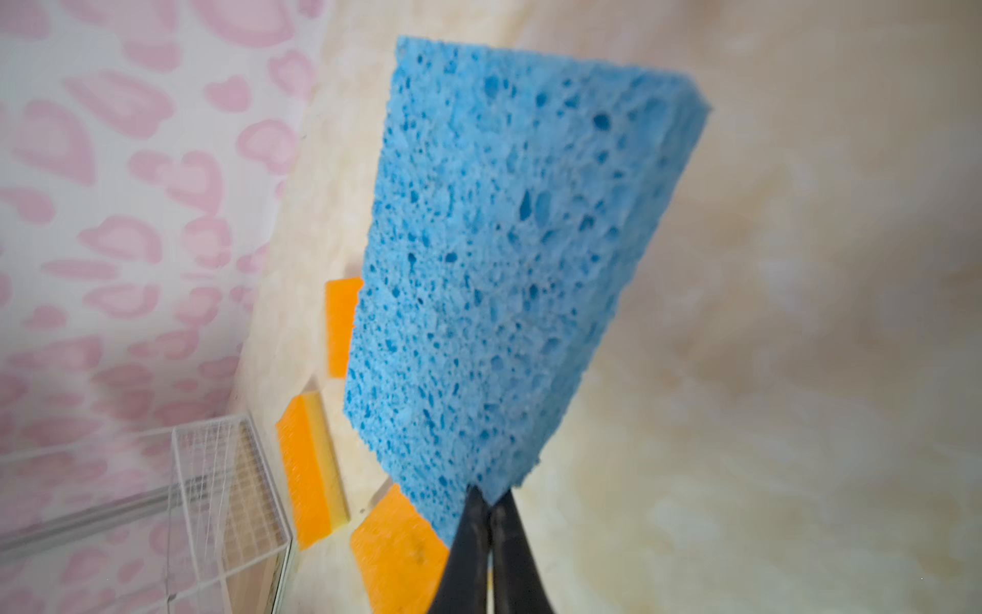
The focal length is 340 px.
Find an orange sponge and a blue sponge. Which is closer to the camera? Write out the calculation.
Orange sponge: at (397, 546), depth ≈ 20.4 cm
Blue sponge: at (533, 158), depth ≈ 6.6 cm
Depths: 6.6 < 20.4
Closer to the camera: blue sponge
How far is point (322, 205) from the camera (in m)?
0.32
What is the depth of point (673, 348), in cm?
12.1
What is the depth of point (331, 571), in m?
0.31
